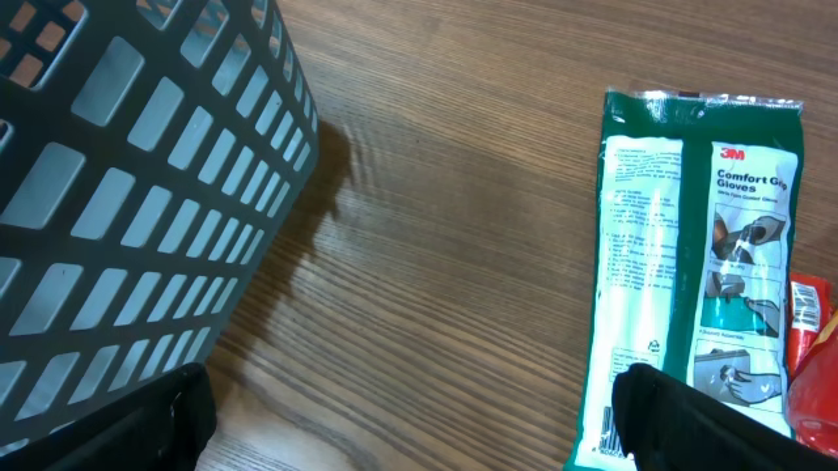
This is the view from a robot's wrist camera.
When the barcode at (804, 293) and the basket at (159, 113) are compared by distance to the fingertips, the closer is the basket.
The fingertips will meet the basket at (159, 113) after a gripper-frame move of 9 centimeters to the left, 5 centimeters up and 8 centimeters forward.
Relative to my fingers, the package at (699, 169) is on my right.
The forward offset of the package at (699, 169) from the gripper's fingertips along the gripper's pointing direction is 22 centimeters.
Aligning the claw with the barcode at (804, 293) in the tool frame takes 27 centimeters to the right and 9 centimeters down.
